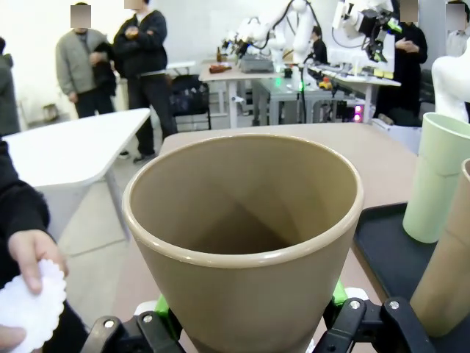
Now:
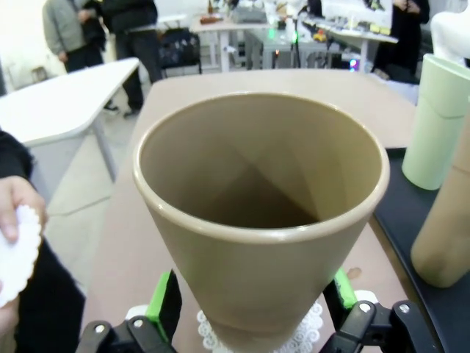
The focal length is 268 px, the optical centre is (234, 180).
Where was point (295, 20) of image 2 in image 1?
[301, 68]
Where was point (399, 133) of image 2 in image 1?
[401, 186]
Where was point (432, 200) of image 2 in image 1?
[431, 253]
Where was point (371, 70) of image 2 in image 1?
[376, 115]
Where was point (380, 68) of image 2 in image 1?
[384, 113]
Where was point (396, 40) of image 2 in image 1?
[399, 84]
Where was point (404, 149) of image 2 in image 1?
[405, 204]
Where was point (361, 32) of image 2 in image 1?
[365, 77]
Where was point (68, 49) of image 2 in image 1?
[79, 90]
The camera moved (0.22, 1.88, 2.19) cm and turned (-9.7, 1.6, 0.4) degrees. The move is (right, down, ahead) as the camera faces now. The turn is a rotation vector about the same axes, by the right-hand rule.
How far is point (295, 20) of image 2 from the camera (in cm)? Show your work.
In image 1: (301, 68)
Lens distortion: too large to triangulate
Depth by eye ~ 164.7 cm
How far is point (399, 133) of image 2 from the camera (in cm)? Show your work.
In image 1: (401, 186)
Lens distortion: too large to triangulate
Depth by eye ~ 39.8 cm
